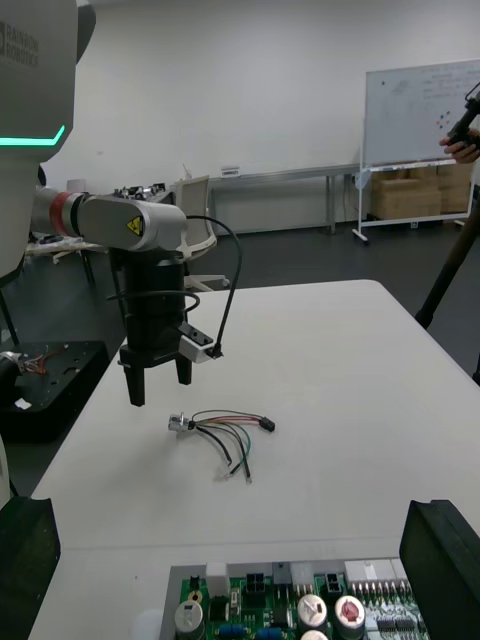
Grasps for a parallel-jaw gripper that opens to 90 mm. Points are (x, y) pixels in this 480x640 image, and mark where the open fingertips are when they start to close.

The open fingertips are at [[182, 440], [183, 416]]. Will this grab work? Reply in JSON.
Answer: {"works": true}

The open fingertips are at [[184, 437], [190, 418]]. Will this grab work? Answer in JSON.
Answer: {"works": true}

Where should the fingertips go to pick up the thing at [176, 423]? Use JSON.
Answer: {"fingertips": [[181, 441], [189, 415]]}

